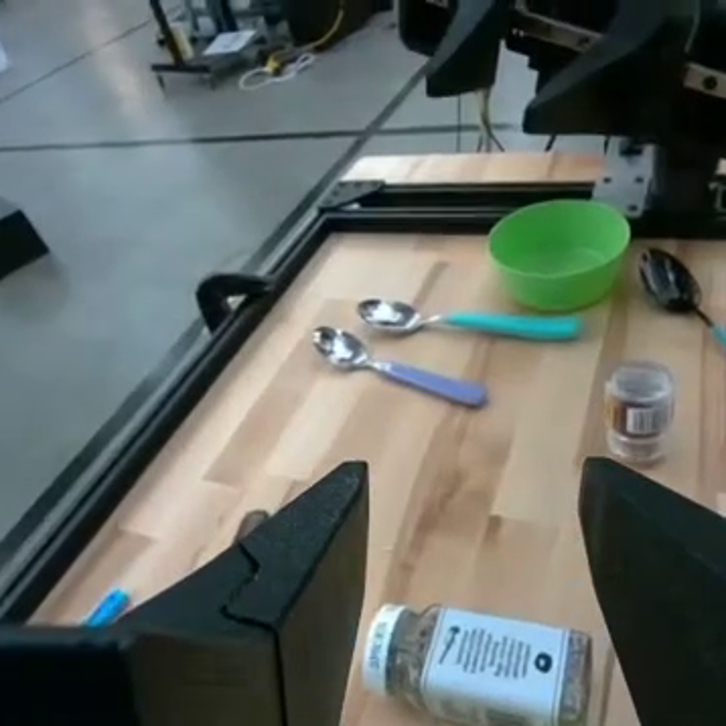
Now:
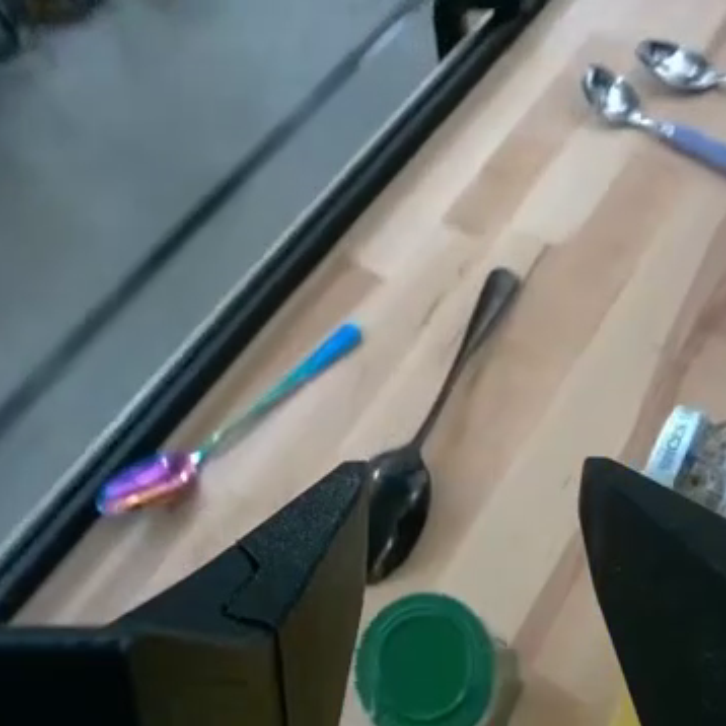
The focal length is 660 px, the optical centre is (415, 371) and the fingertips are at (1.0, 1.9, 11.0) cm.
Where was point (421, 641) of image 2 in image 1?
out of view
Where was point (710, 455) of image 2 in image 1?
[412, 644]
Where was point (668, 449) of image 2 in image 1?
[374, 647]
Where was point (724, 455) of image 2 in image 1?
[424, 641]
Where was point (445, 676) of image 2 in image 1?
out of view
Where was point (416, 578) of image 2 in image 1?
out of view
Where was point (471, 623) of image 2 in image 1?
out of view
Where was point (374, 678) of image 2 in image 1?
out of view
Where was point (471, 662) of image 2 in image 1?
out of view
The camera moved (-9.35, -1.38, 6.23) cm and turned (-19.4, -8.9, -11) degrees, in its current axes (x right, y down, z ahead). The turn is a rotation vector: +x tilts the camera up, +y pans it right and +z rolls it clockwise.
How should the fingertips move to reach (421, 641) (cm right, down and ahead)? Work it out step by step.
In image 1: out of view, so can't triangulate
Depth ≈ 20.9 cm
Right of the camera = (x - centre x) × depth / focal length = (421 - 415) × 20.9 / 660 = 0.2 cm
Down from the camera = (y - centre y) × depth / focal length = (641 - 371) × 20.9 / 660 = 8.6 cm
From the fingertips = (right, down, depth) - fingertips = (0.2, 8.6, 20.9) - (1.0, 1.9, 11.0) = (-0.8, 6.7, 9.9) cm
Between the fingers? no
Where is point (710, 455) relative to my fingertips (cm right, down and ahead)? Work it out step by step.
In image 1: (412, 644)
Lens distortion: small
Without the rotation = (412, 644) rotated by (19.4, 8.9, 11) degrees = (484, 413)
Disparity in x = 484 - 710 = -226 px
Pixels from centre = 484 - 415 = 69 px
Depth = (focal length × move right - pixels from centre × move ahead) / disparity = (660 × (-9.35) - 69 × 6.23) / (-226) = (-6171 - 429.87) / (-226) = -6600.87 / (-226) = 29.2 cm
Right of the camera = (x - centre x) × depth / focal length = (710 - 415) × 29.2 / 660 = 13.1 cm
Down from the camera = (y - centre y) × depth / focal length = (455 - 371) × 29.2 / 660 = 3.7 cm
From the fingertips = (right, down, depth) - fingertips = (13.1, 3.7, 29.2) - (1.0, 1.9, 11.0) = (12.1, 1.8, 18.2) cm
Between the fingers? no
